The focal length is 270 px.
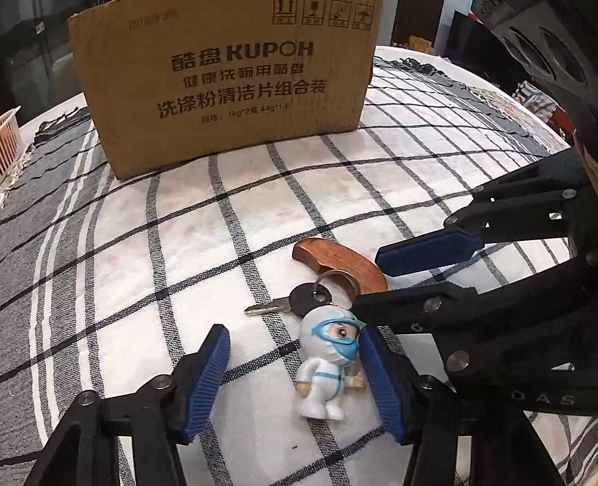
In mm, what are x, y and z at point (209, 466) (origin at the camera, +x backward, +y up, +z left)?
(-85, -97, 39)

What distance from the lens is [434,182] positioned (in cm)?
21.6

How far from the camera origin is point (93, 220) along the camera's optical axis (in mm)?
168

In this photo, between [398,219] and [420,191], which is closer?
[398,219]

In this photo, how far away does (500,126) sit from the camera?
35.9cm

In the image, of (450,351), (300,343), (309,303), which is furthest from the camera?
(309,303)

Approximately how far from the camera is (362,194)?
0.196m

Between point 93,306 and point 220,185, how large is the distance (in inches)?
4.81

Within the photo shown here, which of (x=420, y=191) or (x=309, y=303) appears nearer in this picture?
(x=309, y=303)

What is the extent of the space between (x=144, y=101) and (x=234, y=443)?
21.3 centimetres

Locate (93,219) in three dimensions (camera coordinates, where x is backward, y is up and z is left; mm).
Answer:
(-168, 21, 159)

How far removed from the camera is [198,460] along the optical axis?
8.7 centimetres

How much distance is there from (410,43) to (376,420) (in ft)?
9.943

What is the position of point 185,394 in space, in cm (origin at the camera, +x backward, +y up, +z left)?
(-6.8, -4.5, 3.4)

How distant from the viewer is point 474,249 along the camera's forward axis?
10.7 centimetres

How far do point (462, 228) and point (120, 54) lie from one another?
222 mm

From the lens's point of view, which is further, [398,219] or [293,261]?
[398,219]

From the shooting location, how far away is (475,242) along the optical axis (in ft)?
0.341

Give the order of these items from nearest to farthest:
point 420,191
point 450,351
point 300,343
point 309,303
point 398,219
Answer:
point 450,351, point 300,343, point 309,303, point 398,219, point 420,191

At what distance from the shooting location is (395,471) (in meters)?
0.087

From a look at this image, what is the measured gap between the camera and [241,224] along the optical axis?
172mm

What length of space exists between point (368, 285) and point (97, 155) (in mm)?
288

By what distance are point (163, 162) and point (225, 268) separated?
0.389ft
